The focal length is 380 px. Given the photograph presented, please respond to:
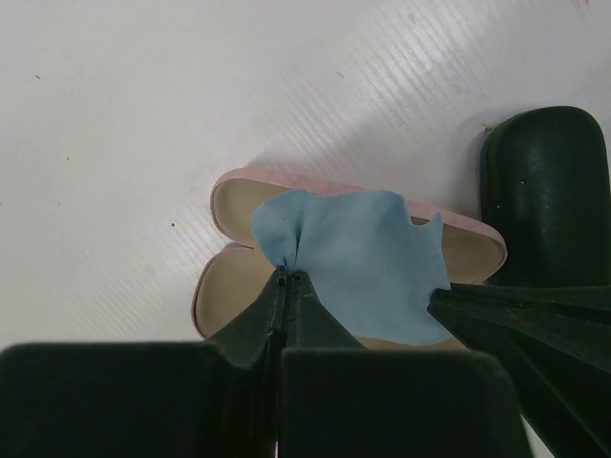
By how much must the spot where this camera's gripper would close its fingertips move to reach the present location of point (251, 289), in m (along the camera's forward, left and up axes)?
(0.076, 0.028, -0.015)

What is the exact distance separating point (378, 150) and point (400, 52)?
56mm

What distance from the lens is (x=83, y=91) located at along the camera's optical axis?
218 millimetres

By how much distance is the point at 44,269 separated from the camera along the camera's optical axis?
0.241 m

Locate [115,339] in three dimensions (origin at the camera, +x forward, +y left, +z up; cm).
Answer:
(25.1, 13.1, -7.2)

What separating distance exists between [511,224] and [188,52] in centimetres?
20.3

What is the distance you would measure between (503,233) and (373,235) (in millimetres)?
90

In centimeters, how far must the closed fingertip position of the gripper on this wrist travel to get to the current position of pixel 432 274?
6.2

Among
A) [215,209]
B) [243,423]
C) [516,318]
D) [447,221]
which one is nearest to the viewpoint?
[243,423]

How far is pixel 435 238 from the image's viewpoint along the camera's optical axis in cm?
16.1

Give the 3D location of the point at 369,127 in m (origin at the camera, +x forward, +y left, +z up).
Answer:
(0.220, -0.037, 0.063)

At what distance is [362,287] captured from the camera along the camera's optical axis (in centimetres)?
16.4

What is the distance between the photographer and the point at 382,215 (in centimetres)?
15.4

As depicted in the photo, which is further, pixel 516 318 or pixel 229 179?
pixel 229 179

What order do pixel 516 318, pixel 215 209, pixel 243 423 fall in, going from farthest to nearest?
1. pixel 215 209
2. pixel 516 318
3. pixel 243 423

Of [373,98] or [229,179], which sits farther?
[373,98]

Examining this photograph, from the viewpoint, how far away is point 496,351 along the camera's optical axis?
0.454 feet

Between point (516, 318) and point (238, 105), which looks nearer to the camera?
point (516, 318)

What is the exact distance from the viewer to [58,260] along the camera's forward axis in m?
0.240

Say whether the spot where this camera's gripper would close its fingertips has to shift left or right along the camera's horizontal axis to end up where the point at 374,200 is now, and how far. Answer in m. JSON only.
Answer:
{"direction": "right", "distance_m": 0.033}

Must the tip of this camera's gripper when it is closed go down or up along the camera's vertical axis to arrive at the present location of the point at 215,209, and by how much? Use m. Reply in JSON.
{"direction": "up", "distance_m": 0.032}

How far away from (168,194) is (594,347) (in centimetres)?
21.7

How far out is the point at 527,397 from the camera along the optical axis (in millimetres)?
133

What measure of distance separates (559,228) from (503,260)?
3.3 centimetres

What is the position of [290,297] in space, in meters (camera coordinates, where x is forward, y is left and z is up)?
(0.113, 0.005, -0.019)

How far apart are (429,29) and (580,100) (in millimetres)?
98

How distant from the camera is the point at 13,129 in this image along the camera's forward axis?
0.732 ft
